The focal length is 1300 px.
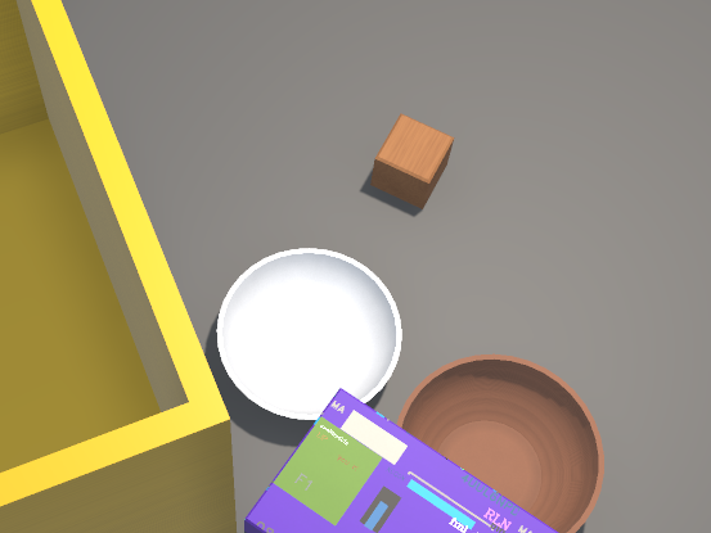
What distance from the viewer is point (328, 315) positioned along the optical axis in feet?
2.450

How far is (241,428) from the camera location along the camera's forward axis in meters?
0.719

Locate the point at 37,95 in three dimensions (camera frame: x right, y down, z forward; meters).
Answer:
(-0.188, -0.101, 0.764)

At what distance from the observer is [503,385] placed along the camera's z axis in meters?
0.719

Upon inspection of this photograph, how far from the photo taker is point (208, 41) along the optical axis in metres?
0.825

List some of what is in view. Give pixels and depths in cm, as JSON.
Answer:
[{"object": "cube", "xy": [412, 161], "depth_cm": 75.7}, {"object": "bowl", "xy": [513, 434], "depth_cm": 72.4}]

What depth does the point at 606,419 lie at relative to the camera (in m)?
0.736

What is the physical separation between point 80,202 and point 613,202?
0.321 m

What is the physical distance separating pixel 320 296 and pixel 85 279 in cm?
13.6

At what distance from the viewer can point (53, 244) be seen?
2.476 feet

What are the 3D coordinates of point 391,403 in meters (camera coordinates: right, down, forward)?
(0.020, 0.077, 0.731)

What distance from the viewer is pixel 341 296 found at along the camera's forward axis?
749 millimetres

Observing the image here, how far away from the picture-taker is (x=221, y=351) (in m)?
0.711
